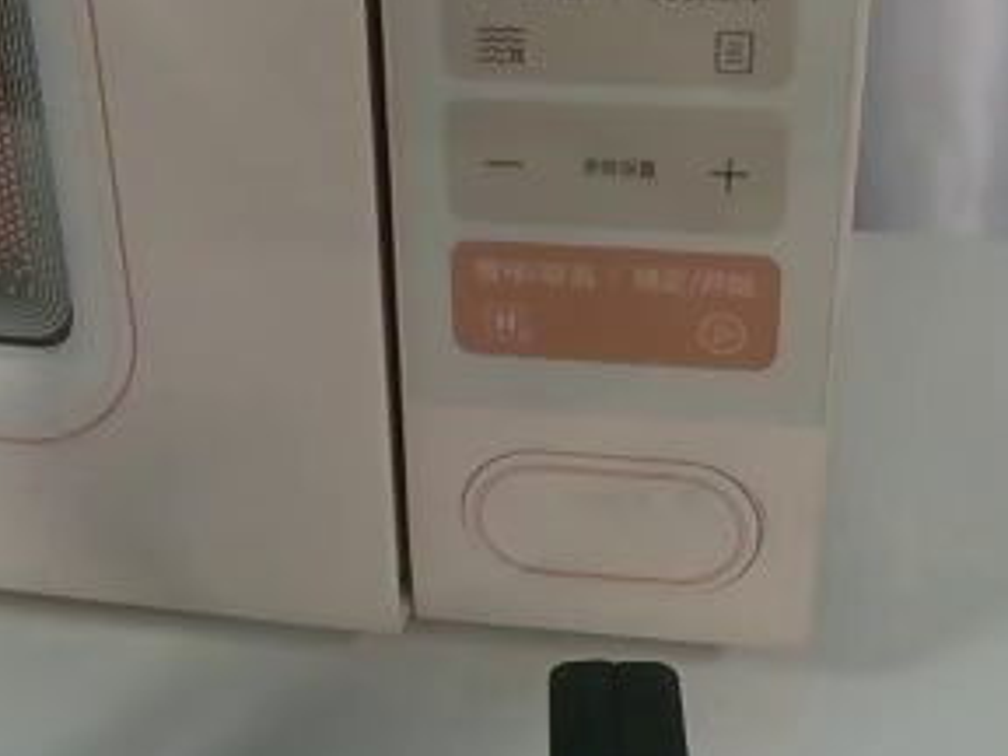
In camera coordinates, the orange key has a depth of 24.7 centimeters.
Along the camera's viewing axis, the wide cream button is 26.6 centimeters out.
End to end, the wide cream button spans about 5.7 centimeters.
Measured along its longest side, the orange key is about 5.8 centimeters.
